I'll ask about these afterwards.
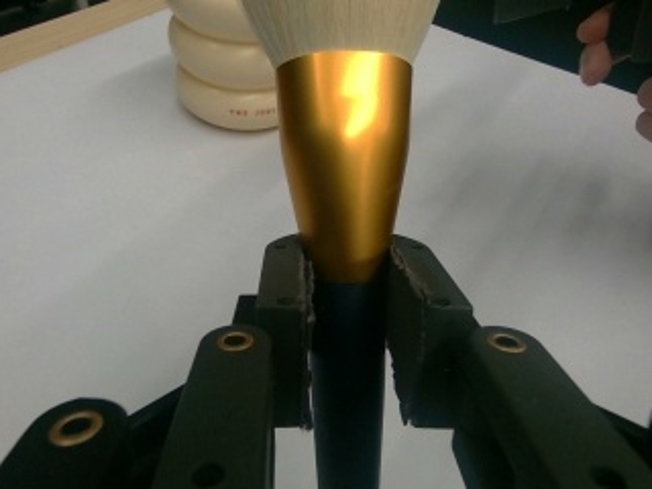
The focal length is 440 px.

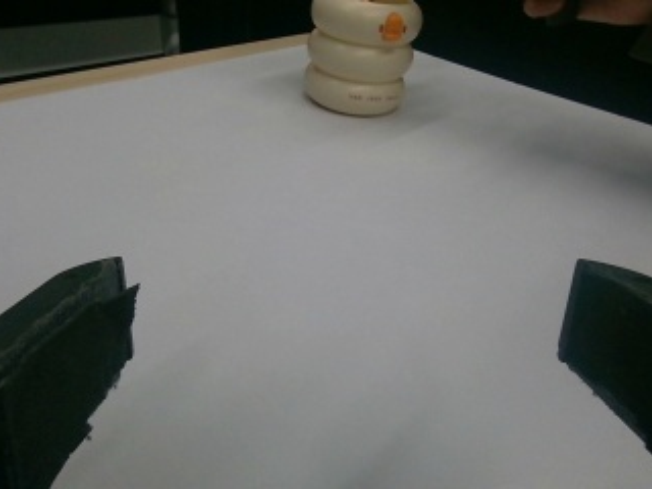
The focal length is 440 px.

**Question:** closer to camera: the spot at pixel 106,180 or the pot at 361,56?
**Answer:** the spot at pixel 106,180

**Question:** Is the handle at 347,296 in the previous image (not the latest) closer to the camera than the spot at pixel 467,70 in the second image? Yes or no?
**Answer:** yes

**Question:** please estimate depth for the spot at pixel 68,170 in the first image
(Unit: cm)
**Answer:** 27.2 centimetres

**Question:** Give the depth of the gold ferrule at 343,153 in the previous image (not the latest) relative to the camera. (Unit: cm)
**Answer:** 7.8 centimetres

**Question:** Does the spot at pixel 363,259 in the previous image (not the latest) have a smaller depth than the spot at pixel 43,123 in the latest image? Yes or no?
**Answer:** yes

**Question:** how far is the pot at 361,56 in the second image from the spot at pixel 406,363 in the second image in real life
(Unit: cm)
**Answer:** 28.5 centimetres

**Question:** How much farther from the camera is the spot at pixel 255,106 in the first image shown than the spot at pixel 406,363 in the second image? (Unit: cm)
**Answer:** 8.3 centimetres

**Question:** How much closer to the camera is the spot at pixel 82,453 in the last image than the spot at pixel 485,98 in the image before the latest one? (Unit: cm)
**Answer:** 22.7 centimetres

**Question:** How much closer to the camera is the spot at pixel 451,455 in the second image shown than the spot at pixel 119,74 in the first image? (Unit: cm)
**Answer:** 16.5 centimetres

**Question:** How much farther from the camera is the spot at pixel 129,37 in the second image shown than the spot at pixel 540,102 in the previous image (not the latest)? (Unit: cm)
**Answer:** 126.2 centimetres

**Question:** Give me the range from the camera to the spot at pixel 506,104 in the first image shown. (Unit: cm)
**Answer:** 38.1 centimetres

